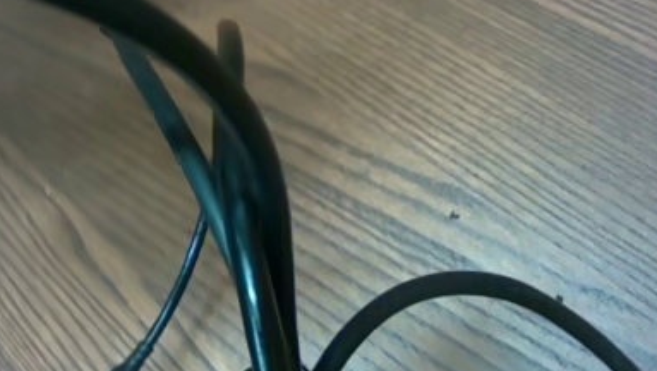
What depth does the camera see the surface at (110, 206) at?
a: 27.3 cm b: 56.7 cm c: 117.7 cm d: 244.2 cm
a
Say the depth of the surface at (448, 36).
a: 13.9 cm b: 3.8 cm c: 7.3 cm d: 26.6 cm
d
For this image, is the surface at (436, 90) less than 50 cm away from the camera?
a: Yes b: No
a
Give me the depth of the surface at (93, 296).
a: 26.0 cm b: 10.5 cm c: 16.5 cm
a
